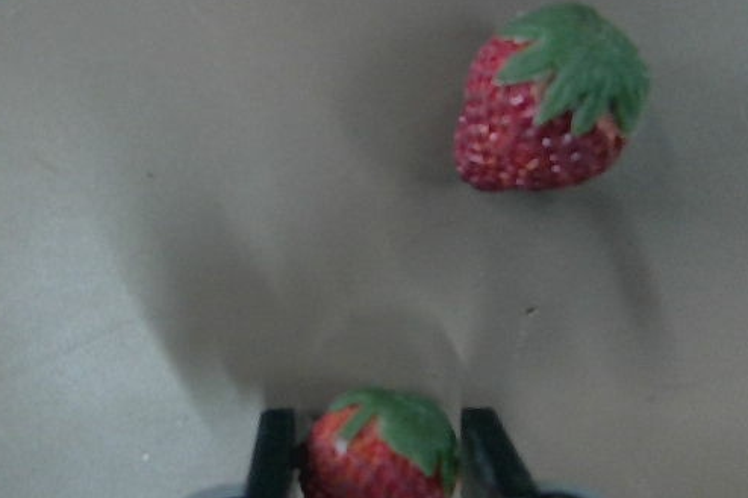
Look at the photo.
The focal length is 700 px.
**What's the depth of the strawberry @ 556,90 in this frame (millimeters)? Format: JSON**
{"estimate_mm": 118}

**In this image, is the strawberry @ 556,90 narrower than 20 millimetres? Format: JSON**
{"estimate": false}

